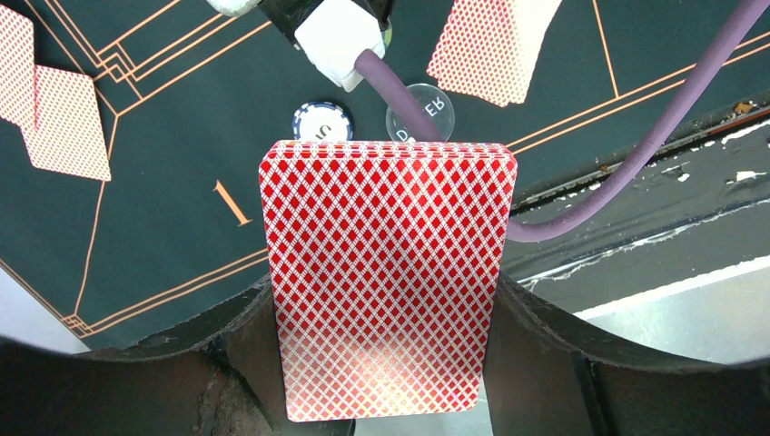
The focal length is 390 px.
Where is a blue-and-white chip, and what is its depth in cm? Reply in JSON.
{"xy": [321, 120], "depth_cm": 28.2}
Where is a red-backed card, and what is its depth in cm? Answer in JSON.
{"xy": [386, 222], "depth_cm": 9.9}
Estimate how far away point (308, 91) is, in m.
0.286
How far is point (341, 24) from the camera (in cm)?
11.3
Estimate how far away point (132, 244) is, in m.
0.359
